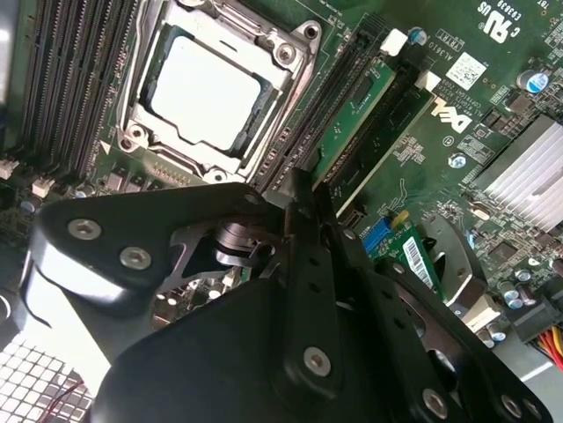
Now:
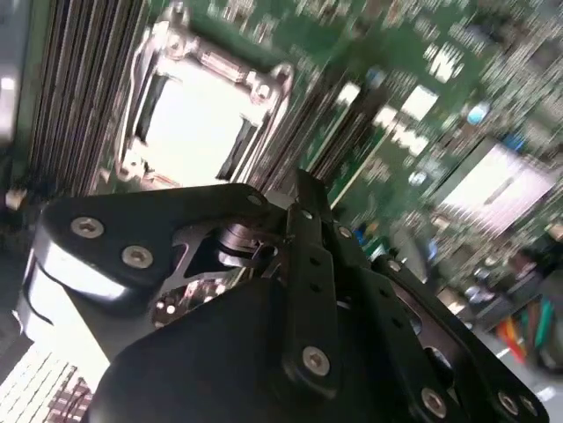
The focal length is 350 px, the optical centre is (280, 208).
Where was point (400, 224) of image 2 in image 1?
[435, 213]
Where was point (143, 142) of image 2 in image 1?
[148, 109]
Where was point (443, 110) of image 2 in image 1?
[494, 80]
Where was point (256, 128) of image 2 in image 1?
[276, 95]
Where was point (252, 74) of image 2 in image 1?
[275, 30]
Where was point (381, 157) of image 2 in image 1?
[416, 135]
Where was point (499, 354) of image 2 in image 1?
[539, 369]
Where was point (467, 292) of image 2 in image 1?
[505, 295]
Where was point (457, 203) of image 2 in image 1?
[502, 192]
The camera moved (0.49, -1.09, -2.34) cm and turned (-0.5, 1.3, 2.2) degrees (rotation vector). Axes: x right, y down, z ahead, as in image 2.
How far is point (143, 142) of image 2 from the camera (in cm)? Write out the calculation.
In image 1: (148, 109)
Lens distortion: small
Corrected for the turn = (148, 109) rotated by (0.5, -1.3, -2.2) degrees = (135, 110)
Shift in y = 110 - 142 = -32 px
Pixels from centre = 110 - 208 = -98 px
Depth = (focal length * move down - pixels from centre * move ahead) / shift = (350 * (-1.09) - (-98) * (-2.34)) / (-32) = (-381.5 - 229.32) / (-32) = -610.82 / (-32) = 19.1 cm
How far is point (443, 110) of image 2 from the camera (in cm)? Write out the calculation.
In image 1: (494, 80)
Lens distortion: small
Corrected for the turn = (494, 80) rotated by (0.5, -1.3, -2.2) degrees = (479, 70)
Shift in y = 70 - 110 = -40 px
Pixels from centre = 70 - 208 = -138 px
Depth = (focal length * move down - pixels from centre * move ahead) / shift = (350 * (-1.09) - (-138) * (-2.34)) / (-40) = (-381.5 - 322.92) / (-40) = -704.42 / (-40) = 17.6 cm
